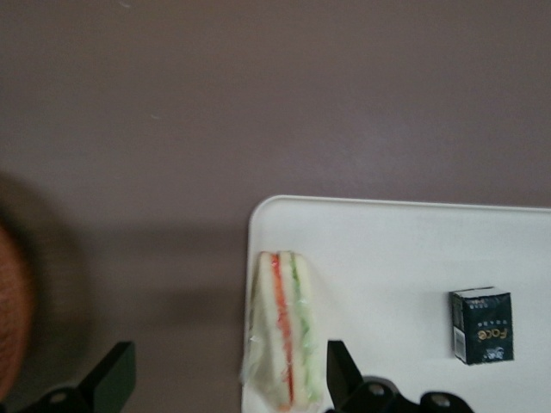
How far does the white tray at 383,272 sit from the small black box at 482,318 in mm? 106
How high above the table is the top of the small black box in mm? 34
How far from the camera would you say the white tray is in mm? 367
